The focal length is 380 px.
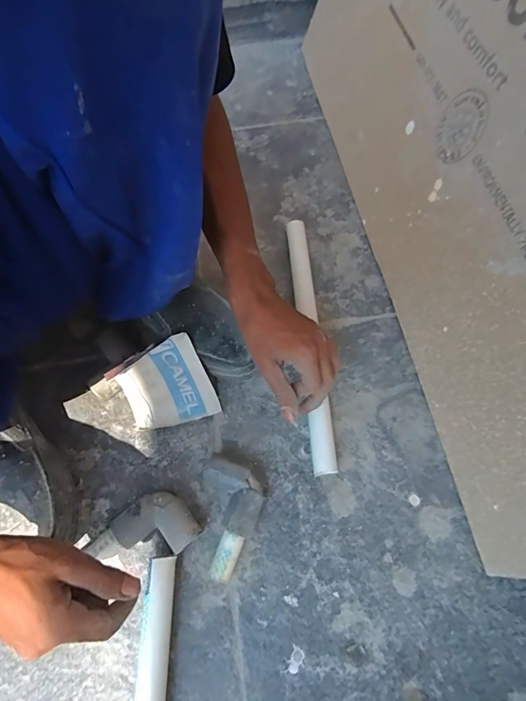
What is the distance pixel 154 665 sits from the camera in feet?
1.093

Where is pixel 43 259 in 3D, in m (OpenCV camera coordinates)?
(-0.176, -0.073, 0.303)

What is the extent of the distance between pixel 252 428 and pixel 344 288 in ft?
0.748

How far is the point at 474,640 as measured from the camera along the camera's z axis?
34.9 cm

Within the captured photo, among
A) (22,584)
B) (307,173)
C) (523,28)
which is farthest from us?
(307,173)

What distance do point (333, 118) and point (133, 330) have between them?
0.466m

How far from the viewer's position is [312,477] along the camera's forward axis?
0.413 meters

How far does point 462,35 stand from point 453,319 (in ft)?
0.953

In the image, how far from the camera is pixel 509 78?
340 mm

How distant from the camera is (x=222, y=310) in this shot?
1.468 feet

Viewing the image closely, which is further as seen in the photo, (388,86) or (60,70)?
(388,86)

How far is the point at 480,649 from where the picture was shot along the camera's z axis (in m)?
0.346

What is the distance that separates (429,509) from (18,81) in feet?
1.499

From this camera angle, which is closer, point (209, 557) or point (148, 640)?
point (148, 640)

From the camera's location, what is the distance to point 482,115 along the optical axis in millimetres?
369

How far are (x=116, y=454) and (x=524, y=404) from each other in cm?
41.4

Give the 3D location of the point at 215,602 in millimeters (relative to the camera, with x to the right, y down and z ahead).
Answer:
(-46, 245, 368)

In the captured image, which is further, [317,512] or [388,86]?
[388,86]

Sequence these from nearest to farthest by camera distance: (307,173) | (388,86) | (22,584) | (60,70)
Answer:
(60,70) < (22,584) < (388,86) < (307,173)

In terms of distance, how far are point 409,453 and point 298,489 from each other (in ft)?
0.428

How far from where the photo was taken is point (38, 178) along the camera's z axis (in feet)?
0.738

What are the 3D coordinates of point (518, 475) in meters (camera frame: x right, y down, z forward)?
(0.229, 0.113, 0.339)

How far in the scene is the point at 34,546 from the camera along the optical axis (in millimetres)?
269
